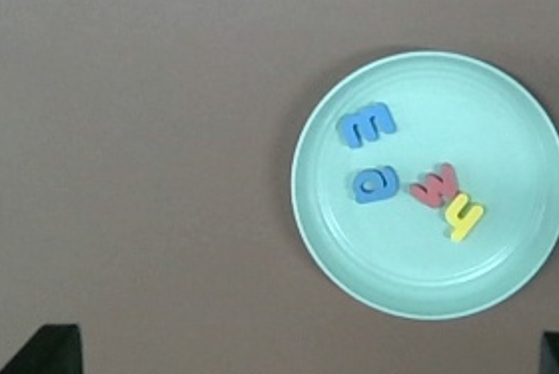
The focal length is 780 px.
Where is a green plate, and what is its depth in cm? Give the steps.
Location: (460, 113)
Edge pixels: (430, 53), (430, 319)
Apparent size = 319 − 53 = 266 px
Real size ≈ 19.7 cm
Distance = focal length × real size / apparent size = 780 × 19.7 / 266 = 57.8 cm
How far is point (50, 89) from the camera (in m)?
0.596
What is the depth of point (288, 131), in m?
0.587
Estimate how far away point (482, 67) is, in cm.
54.5
